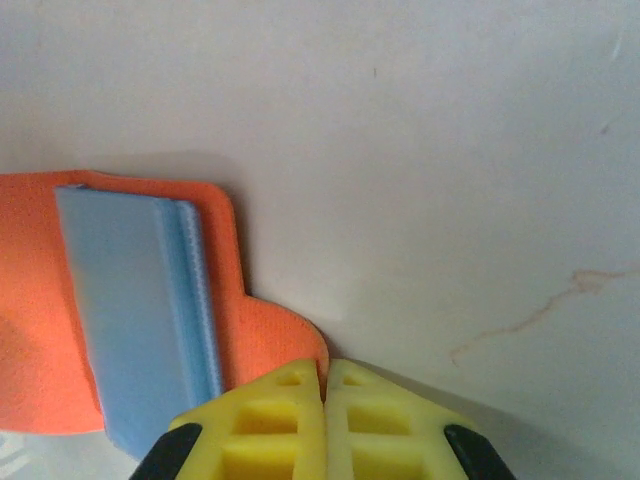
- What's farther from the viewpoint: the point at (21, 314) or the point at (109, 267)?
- Looks like the point at (21, 314).
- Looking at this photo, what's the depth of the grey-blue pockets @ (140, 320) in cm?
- 11.4 centimetres, roughly.
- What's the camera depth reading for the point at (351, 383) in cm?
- Maybe 8.1 centimetres.
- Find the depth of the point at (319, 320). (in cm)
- Looks like 9.6 centimetres.
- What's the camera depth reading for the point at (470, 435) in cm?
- That's 6.1 centimetres.
